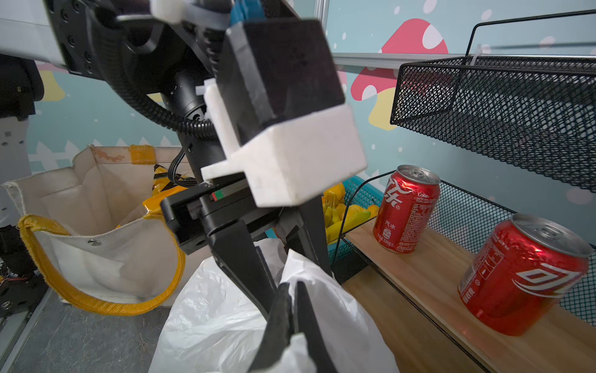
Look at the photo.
Which of these two is further from the camera: pixel (99, 333), the wooden shelf @ (419, 277)?
pixel (99, 333)
Is it pixel (469, 325) or pixel (111, 347) that's farther from the camera?
pixel (111, 347)
From the wooden shelf @ (419, 277), how far is pixel (333, 286)?
25 cm
Pixel (488, 16) or pixel (400, 174): which one is farther away from the camera?
pixel (488, 16)
Need to know the nearer one: pixel (390, 34) or pixel (333, 286).
pixel (333, 286)
Find the distance between pixel (390, 34) and pixel (469, 325).
57 cm
Now find how far pixel (400, 174) is from pixel (111, 347).
51 cm
